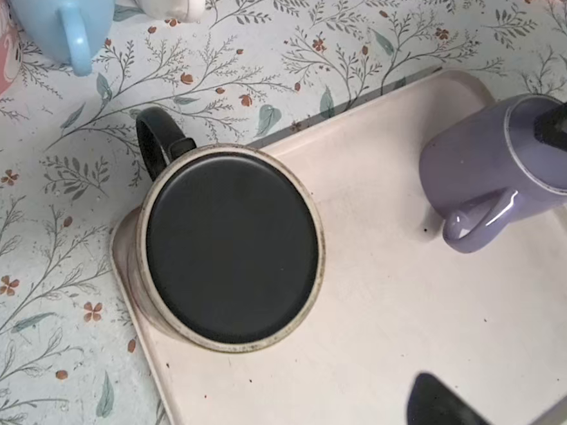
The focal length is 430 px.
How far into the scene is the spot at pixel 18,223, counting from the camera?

around 29.3 centimeters

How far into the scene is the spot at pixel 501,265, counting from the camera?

around 42.2 centimeters

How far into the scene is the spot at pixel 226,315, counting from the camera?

around 22.1 centimeters

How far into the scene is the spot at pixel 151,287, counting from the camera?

around 20.9 centimeters

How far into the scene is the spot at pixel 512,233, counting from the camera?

around 43.4 centimeters

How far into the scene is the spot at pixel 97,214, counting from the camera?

around 31.5 centimeters

